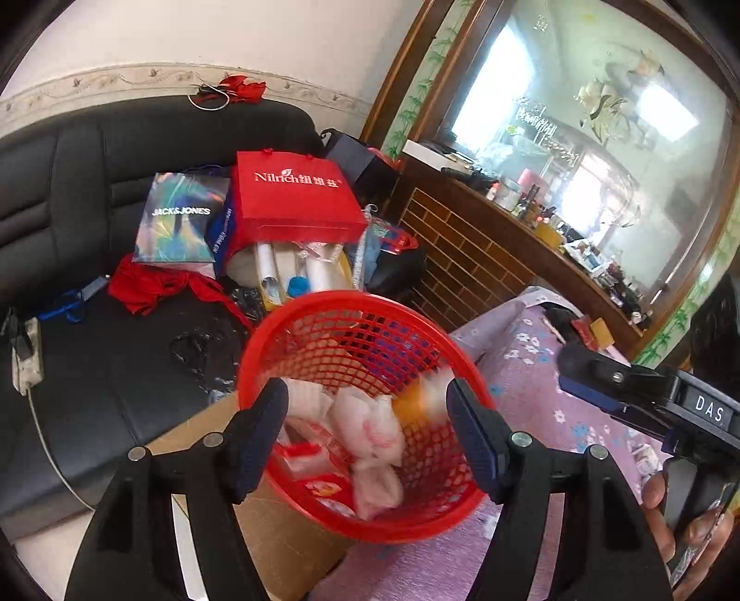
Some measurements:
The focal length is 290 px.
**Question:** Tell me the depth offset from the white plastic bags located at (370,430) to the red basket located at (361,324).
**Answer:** 3.1 inches

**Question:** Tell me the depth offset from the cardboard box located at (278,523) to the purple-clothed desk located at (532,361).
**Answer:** 6.1 inches

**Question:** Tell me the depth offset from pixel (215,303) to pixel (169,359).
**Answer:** -6.2 inches

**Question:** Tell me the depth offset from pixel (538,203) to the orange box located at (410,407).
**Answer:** -25.5 inches

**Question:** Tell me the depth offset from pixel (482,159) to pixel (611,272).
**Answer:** -11.9 inches

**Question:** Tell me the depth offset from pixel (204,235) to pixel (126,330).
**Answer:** -5.3 inches

